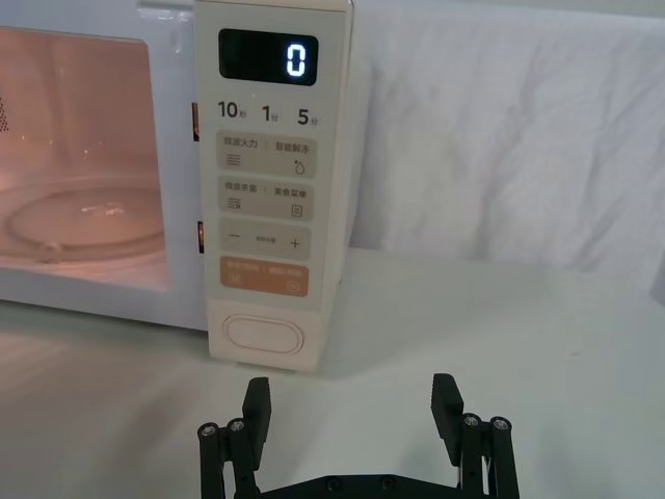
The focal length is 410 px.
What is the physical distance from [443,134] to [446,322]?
26.7 cm

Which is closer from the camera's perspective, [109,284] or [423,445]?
[423,445]

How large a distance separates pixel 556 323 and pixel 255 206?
32.8 centimetres

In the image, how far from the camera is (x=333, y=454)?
25.1 cm

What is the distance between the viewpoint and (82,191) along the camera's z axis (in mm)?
495

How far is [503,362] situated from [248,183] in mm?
258

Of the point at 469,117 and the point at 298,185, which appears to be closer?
the point at 298,185

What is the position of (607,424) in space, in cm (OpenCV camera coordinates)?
(19.8, 12.4, 29.1)

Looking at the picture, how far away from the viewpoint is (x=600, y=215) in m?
0.552

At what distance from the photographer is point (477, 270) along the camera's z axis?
19.59 inches

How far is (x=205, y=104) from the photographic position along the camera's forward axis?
0.734 feet

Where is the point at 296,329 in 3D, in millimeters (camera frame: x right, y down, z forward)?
(-23, 52, 278)

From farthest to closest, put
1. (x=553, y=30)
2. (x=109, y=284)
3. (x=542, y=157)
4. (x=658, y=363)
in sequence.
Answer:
1. (x=542, y=157)
2. (x=553, y=30)
3. (x=658, y=363)
4. (x=109, y=284)

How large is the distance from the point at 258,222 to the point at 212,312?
77mm

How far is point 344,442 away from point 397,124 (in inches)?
16.07

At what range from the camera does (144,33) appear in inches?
8.39

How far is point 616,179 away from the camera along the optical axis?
0.530 m

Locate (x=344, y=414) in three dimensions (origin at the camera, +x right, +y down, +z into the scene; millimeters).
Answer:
(9, 111, 280)

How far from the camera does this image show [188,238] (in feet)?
0.854

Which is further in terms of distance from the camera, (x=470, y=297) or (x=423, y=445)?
(x=470, y=297)

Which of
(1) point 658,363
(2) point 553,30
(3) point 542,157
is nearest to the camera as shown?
(1) point 658,363

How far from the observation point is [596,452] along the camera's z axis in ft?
0.882

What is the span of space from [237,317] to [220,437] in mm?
138
